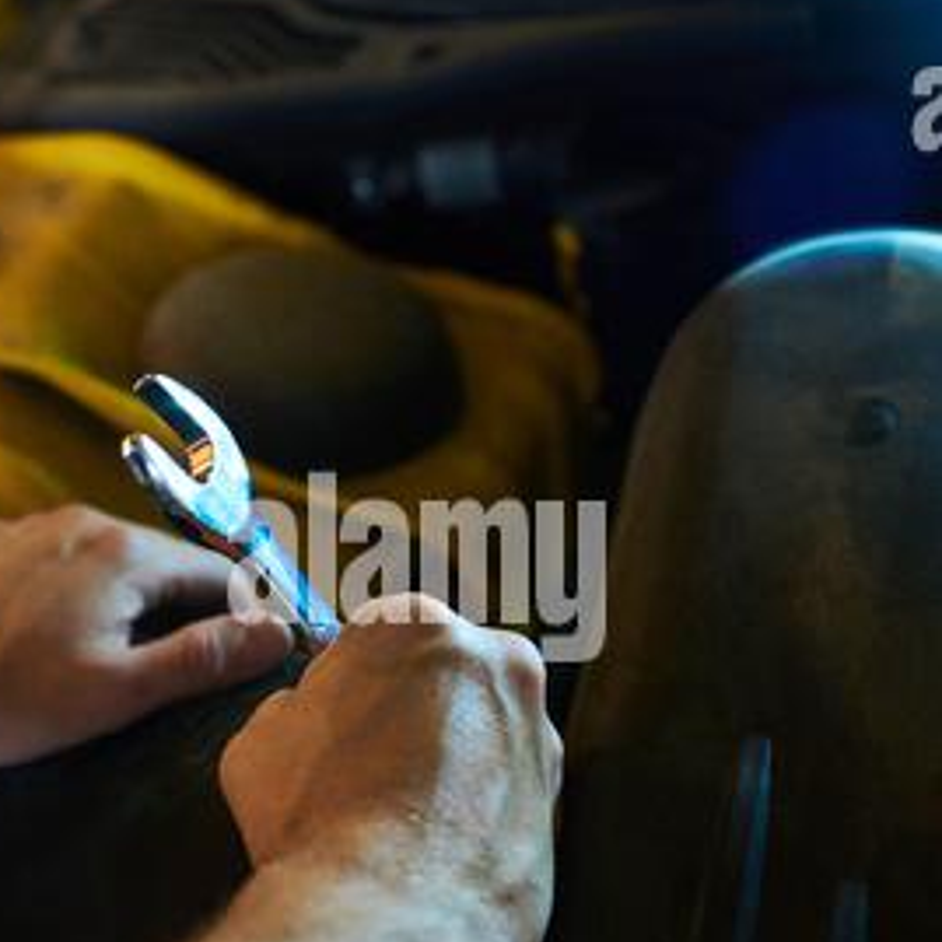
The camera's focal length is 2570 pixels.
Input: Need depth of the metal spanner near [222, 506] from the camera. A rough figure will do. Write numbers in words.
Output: seventy-one centimetres
